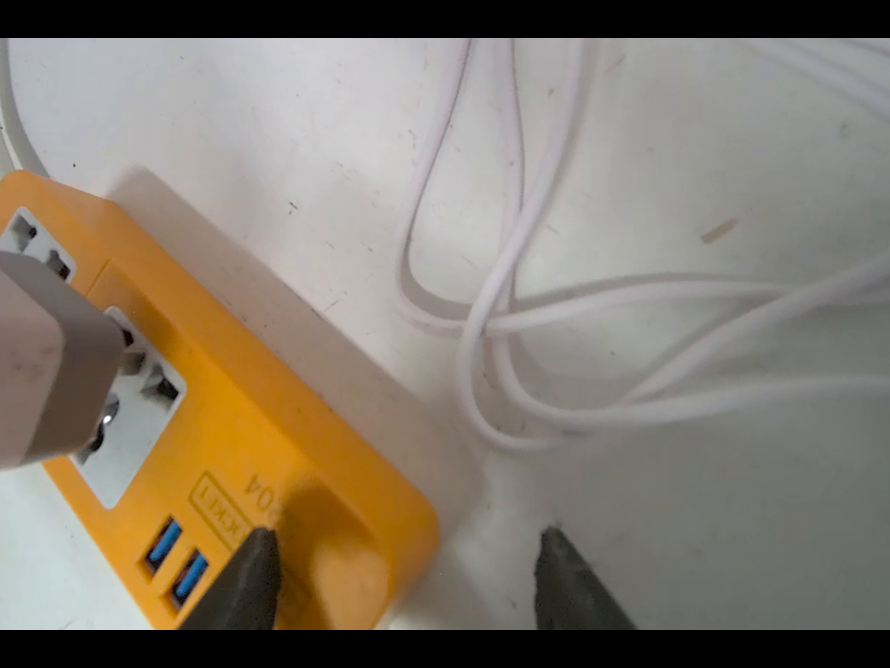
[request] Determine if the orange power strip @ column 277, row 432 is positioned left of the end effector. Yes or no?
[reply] Yes
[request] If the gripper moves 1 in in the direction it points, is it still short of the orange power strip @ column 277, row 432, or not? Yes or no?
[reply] No
